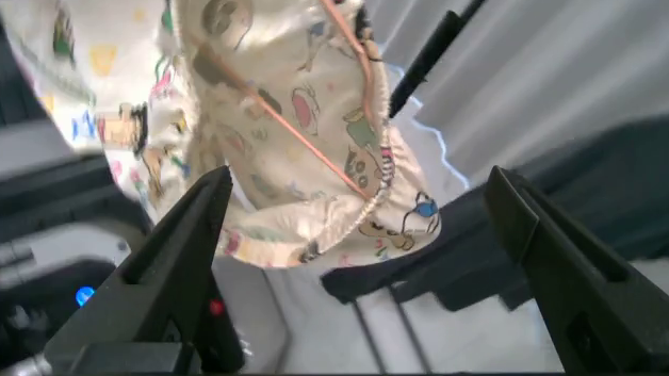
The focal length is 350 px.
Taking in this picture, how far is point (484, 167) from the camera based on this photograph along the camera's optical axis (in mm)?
1374

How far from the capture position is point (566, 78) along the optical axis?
1.029m

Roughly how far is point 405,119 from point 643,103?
2.744ft

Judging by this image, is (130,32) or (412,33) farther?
(412,33)

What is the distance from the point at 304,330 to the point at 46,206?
0.795 m

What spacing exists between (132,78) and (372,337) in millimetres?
995

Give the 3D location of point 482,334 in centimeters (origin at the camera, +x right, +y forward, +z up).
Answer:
(51.6, 118.4, -51.3)

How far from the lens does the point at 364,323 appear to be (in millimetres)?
1063

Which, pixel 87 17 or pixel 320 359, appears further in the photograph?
pixel 320 359

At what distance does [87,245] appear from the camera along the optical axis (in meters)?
0.314

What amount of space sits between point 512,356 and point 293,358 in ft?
2.595

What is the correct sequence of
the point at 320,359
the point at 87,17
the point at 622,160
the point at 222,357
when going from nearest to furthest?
the point at 87,17, the point at 622,160, the point at 222,357, the point at 320,359

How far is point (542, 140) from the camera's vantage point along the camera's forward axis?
1.112 m

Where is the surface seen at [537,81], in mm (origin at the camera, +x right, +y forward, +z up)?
(665, 1105, 349)

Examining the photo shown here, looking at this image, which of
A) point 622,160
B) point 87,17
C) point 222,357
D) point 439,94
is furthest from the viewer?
point 439,94

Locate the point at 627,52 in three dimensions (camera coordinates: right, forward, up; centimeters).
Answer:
(77.3, 88.3, 35.6)

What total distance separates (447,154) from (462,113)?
188 mm

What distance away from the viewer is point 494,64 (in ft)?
4.084

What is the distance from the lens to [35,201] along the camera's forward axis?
32.6 cm

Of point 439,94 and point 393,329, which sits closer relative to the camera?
point 393,329

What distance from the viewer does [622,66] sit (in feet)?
2.935

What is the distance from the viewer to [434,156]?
1500 mm

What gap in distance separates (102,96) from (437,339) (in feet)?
3.786
